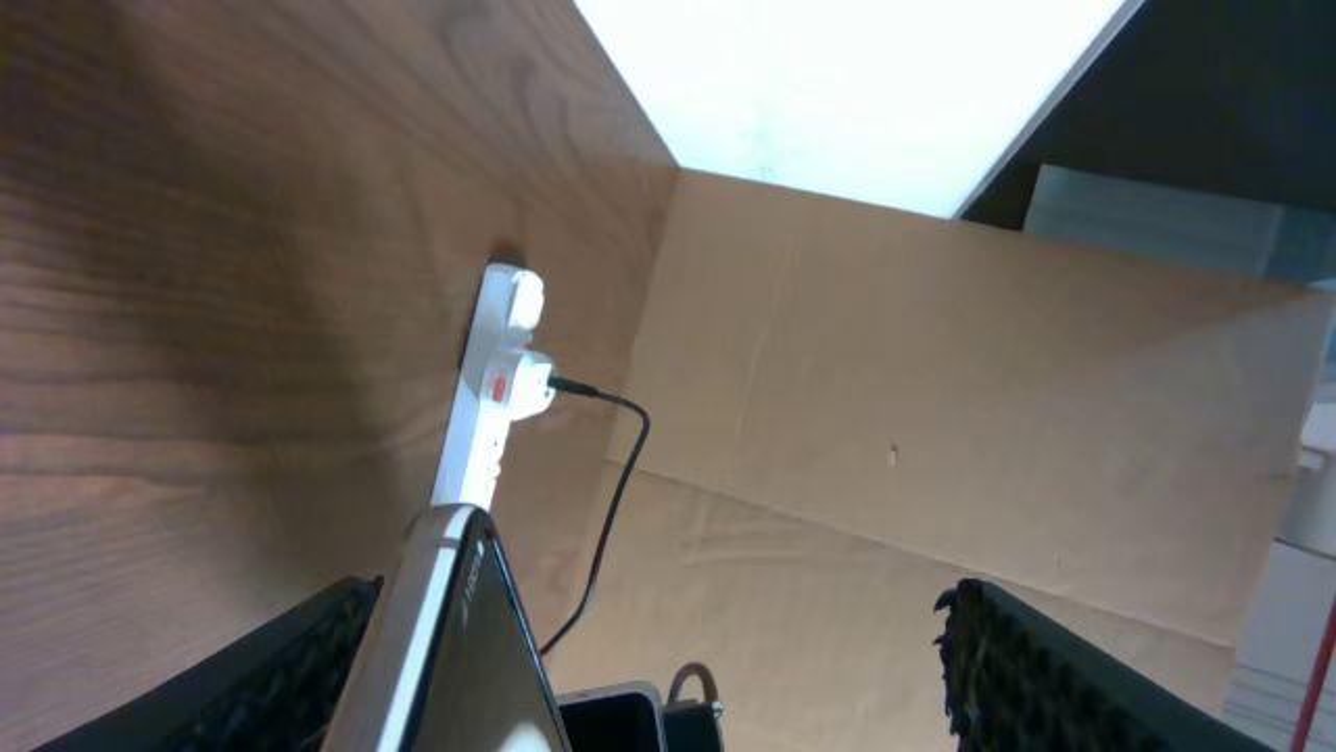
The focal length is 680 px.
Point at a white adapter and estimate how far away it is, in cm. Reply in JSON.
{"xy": [504, 393], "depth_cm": 47.3}
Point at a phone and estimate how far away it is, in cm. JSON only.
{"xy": [447, 690], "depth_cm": 6.8}
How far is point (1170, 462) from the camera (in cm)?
75.7
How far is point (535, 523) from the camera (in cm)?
73.0
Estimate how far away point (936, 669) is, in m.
0.813
